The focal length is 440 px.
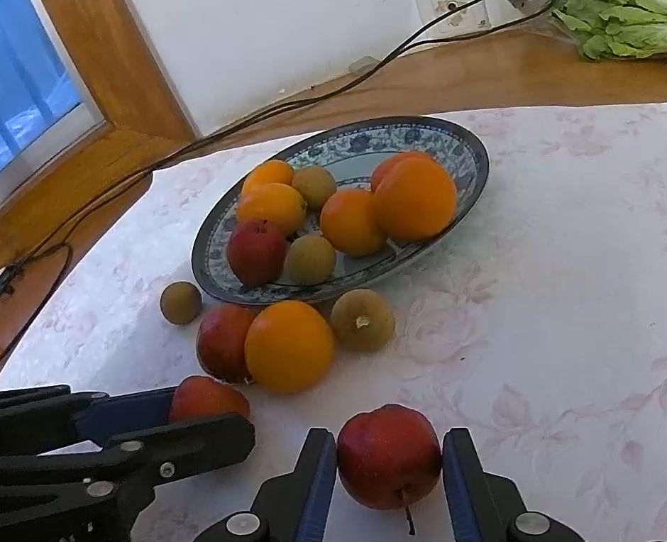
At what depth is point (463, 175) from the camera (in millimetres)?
224

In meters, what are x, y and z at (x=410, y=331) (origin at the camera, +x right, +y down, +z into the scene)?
(0.031, 0.024, 0.175)

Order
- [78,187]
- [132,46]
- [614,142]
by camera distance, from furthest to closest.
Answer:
[78,187], [132,46], [614,142]

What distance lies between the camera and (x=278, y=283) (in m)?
0.221

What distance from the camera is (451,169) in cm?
23.8

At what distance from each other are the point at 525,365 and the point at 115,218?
0.469m

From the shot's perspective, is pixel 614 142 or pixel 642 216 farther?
pixel 614 142

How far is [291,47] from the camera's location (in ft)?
1.698

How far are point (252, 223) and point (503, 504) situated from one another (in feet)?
0.575

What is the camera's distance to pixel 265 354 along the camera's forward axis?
160 mm

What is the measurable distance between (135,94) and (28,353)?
35.3cm

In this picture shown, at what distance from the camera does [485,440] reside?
12.8cm

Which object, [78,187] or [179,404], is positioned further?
[78,187]

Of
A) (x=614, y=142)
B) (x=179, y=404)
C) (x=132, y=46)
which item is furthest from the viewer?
(x=132, y=46)

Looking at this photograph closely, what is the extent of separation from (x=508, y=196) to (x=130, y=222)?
13.72 inches

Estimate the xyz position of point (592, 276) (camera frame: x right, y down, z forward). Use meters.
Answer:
(0.105, 0.000, 0.157)

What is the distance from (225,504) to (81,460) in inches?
2.64

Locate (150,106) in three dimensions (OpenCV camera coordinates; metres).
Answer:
(-0.245, -0.220, 0.516)

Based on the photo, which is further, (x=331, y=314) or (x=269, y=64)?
(x=269, y=64)

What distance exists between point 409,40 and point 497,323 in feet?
1.557

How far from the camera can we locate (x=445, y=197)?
0.173 metres

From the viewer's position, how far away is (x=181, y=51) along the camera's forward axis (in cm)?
49.3

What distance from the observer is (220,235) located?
0.272 metres
